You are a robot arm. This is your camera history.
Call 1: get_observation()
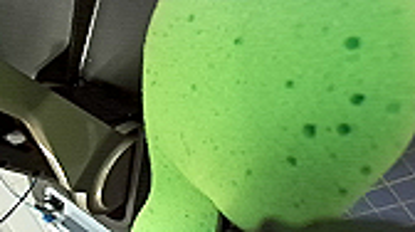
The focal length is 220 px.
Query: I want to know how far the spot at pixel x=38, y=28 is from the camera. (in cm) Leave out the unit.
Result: 36.1
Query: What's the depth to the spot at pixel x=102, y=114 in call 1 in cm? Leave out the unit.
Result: 28.2
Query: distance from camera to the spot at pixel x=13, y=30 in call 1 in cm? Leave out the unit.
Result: 39.0
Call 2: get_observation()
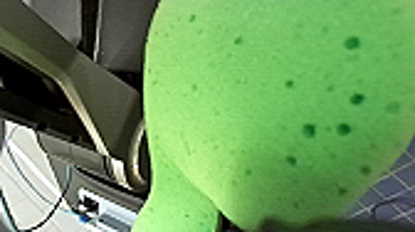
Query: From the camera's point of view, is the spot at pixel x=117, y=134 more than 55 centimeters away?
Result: no
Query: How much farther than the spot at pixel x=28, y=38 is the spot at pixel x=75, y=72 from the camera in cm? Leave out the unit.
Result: 2.9
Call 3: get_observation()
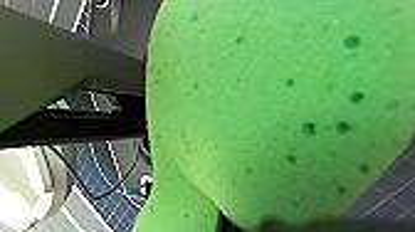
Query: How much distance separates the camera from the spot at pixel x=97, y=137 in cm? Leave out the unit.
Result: 17.4
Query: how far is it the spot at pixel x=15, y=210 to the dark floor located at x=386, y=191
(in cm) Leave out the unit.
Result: 96.8
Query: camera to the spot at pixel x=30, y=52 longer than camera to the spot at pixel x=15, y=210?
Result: no
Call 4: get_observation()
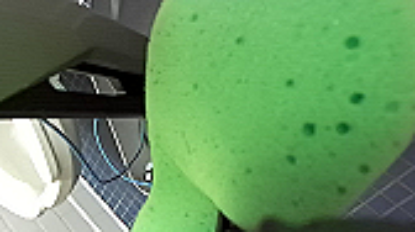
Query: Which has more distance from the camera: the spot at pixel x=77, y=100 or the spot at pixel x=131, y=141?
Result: spot at pixel x=131, y=141
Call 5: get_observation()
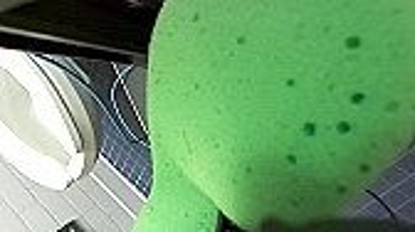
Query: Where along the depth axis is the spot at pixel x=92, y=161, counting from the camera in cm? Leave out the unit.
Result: 55.0
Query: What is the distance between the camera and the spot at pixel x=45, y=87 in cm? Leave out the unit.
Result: 46.1
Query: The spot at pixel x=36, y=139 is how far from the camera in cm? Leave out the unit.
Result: 64.4
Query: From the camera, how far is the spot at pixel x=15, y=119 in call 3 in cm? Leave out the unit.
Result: 11.5
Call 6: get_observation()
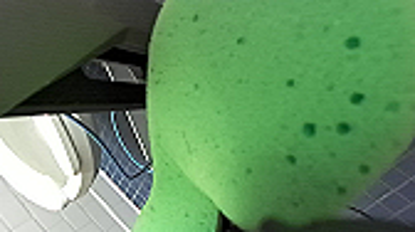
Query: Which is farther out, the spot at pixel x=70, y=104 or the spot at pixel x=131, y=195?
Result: spot at pixel x=131, y=195
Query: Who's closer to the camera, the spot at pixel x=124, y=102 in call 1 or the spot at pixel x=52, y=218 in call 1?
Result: spot at pixel x=124, y=102 in call 1
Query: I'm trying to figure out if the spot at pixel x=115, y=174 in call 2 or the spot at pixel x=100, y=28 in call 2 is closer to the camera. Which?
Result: spot at pixel x=115, y=174 in call 2
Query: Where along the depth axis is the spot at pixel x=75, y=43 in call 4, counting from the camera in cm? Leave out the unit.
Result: 13.3
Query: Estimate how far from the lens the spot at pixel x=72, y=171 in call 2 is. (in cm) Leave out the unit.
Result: 43.3
